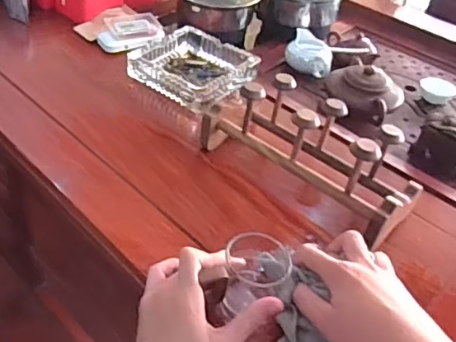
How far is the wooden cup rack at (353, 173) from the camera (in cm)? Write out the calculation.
Opposite edges: (217, 104), (407, 217)
Actual size: about 25.6 cm
Size in pixels = sqrt((407 - 217)^2 + (217 - 104)^2) = 221 px
Focal length: about 520 px
Distance from the camera = focal length * actual size / size in pixels = 520 * 25.6 / 221 = 60.2 cm
